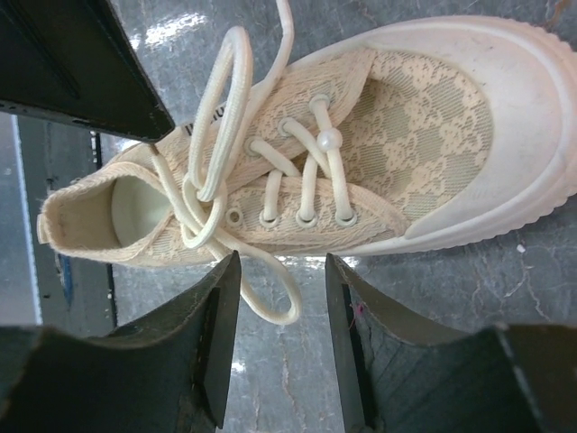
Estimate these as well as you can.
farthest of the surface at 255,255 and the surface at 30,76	The surface at 255,255
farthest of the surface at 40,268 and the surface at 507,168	The surface at 40,268
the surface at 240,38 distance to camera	11.3 centimetres
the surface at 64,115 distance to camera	11.5 centimetres
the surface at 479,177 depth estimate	11.6 centimetres
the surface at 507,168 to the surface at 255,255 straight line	10.1 centimetres
